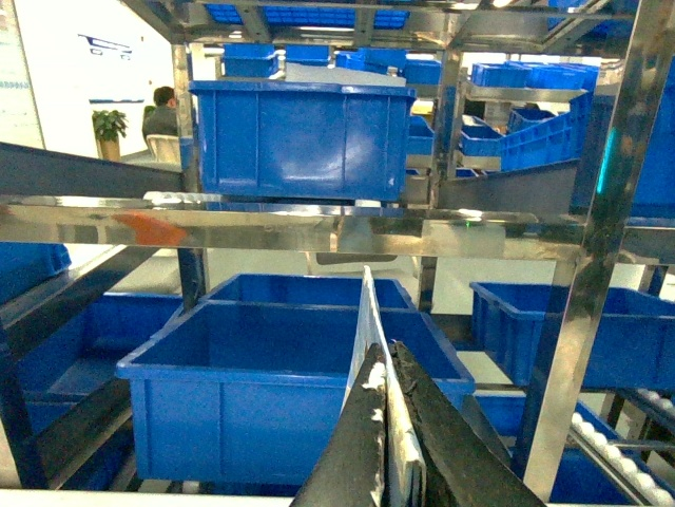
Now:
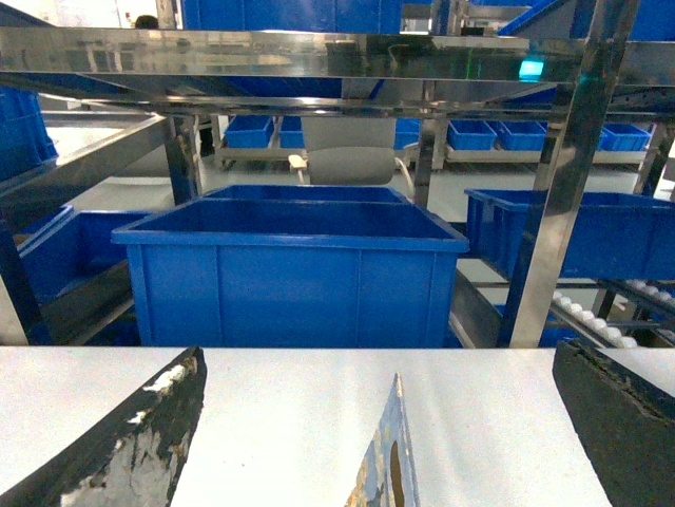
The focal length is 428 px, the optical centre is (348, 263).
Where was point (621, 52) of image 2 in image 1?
[620, 234]
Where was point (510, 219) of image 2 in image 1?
[517, 325]
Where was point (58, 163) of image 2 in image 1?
[71, 275]
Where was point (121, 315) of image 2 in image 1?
[120, 427]
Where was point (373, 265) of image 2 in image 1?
hidden
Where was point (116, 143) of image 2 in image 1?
[128, 248]
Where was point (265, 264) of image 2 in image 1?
[268, 401]
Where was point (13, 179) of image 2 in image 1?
[25, 298]
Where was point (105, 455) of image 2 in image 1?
on the gripper
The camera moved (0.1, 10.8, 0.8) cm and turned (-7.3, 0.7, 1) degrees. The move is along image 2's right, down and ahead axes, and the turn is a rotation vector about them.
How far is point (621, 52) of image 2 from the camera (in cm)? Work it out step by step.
In image 1: (620, 234)
Lens distortion: small
Corrected for the turn = (620, 234) rotated by (7.3, -0.7, -1) degrees = (616, 174)
Parallax in y = 174 - 52 = 122 px
Pixels from centre = 174 - 263 = -89 px
Depth = (focal length * move down - pixels from centre * move ahead) / parallax = (428 * 10.8 - (-89) * 0.8) / 122 = (4622.4 - (-71.2)) / 122 = 4693.6 / 122 = 38.5 cm
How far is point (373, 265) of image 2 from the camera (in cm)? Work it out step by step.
In image 1: hidden, so can't triangulate
Estimated depth ~ 56.4 cm
